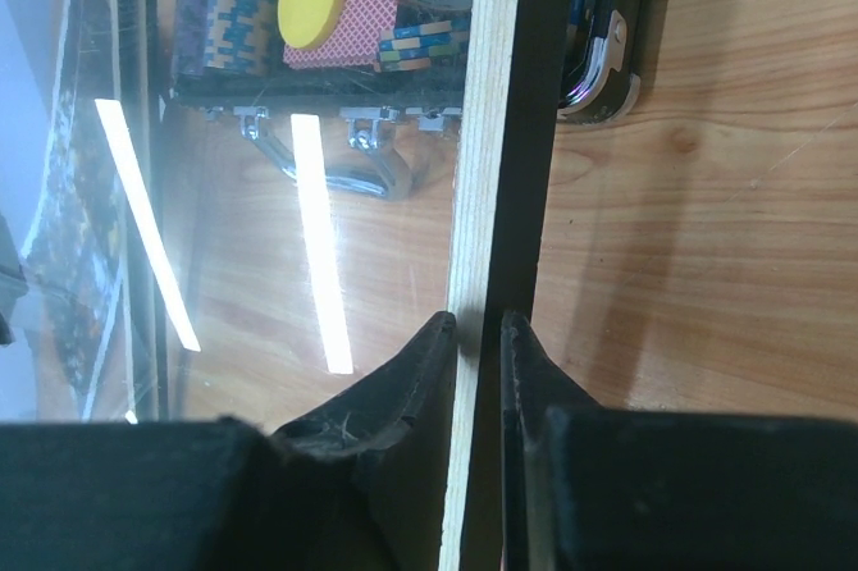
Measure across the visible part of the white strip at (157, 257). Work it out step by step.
True span ≈ 17.4 cm
Endpoints: (107, 100), (187, 349)
Span in the image = √((187 - 107)² + (349 - 100)²) = 262 px
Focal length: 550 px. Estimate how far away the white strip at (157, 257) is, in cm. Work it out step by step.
Distance = focal length · true span / span in the image = 550 · 17.4 / 262 = 36.5 cm
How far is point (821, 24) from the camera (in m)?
0.14
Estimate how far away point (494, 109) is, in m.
0.14
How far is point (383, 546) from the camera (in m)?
0.07
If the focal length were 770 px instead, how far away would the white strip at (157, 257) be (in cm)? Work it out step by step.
Distance = focal length · true span / span in the image = 770 · 17.4 / 262 = 51.1 cm
